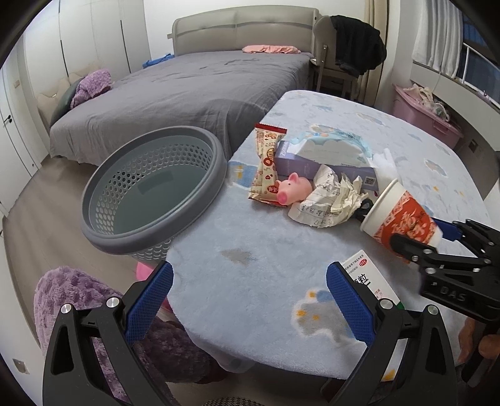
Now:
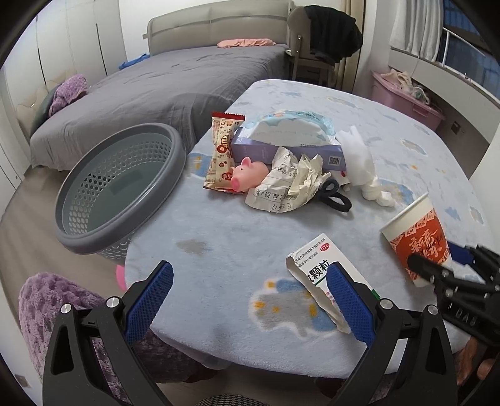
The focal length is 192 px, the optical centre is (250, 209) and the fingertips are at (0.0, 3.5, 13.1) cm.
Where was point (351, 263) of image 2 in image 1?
[384, 278]
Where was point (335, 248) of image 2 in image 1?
[371, 264]
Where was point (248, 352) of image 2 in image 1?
[288, 357]
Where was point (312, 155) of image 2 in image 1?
[351, 176]
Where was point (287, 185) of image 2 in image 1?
[330, 202]
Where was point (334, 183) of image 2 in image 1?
[369, 203]
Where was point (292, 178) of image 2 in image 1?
[335, 197]
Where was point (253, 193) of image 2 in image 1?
[297, 207]
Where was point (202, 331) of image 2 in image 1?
[245, 338]
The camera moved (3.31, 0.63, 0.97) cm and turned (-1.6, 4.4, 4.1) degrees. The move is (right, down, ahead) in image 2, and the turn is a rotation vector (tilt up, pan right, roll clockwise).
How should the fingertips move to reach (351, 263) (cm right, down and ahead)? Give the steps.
In image 1: (384, 278)
Lens distortion: too large to triangulate
Depth by eye: about 16.8 cm
Right of the camera: about 10.1 cm
Down from the camera: about 5.4 cm
Offset = (right, down, depth) - fingertips = (10.1, 5.4, 16.8) - (0.0, 3.5, 13.1) = (10.1, 1.9, 3.7) cm
Is that point where the fingertips would close? no
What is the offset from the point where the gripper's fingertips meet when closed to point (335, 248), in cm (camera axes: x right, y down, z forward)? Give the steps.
In image 1: (371, 264)
Lens distortion: too large to triangulate
Depth by eye: about 14.7 cm
Right of the camera: about 7.1 cm
Down from the camera: about 3.3 cm
Offset = (right, down, depth) - fingertips = (7.1, 3.3, 14.7) - (0.0, 3.5, 13.1) = (7.1, -0.2, 1.6) cm
Is that point where the fingertips would close? no
